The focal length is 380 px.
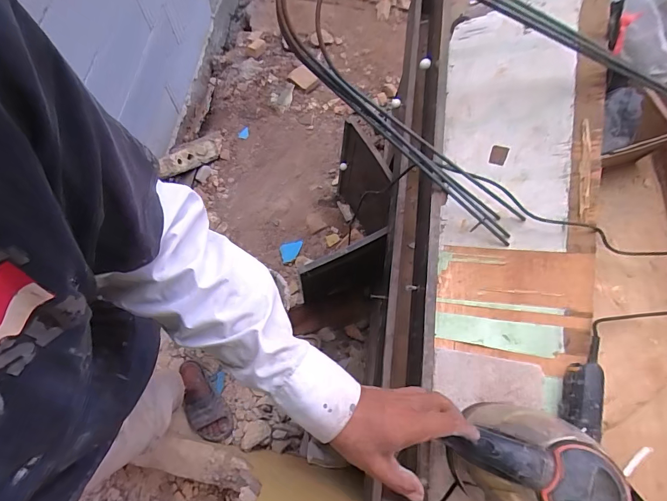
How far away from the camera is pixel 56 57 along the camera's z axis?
19.7 cm

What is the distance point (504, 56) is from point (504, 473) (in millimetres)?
770

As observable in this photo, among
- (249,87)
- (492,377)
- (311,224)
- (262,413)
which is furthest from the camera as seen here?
(249,87)

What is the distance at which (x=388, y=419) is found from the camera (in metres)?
0.360

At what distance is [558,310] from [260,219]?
1122 mm

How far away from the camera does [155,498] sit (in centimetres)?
126.4

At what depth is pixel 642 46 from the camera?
89.6cm

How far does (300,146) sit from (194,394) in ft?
3.766

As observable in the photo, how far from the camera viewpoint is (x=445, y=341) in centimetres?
76.4

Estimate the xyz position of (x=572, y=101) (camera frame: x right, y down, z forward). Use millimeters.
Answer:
(456, -288, 792)

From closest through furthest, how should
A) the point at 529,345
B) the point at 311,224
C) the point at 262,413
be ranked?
1. the point at 529,345
2. the point at 262,413
3. the point at 311,224

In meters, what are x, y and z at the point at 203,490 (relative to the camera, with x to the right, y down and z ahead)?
(-0.454, 0.825, 1.261)

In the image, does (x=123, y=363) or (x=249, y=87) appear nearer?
(x=123, y=363)

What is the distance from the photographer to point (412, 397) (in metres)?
0.395

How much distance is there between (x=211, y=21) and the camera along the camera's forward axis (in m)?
1.894

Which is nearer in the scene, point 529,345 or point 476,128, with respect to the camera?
point 529,345

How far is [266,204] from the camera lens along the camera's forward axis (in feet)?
5.247

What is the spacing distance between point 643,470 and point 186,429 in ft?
3.763

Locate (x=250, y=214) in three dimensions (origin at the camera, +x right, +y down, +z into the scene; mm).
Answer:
(-362, -153, 1590)

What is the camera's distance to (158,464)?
111.5 centimetres

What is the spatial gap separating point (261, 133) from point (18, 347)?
1.682 meters

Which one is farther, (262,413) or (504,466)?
(262,413)

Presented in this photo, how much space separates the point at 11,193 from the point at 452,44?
2.970ft
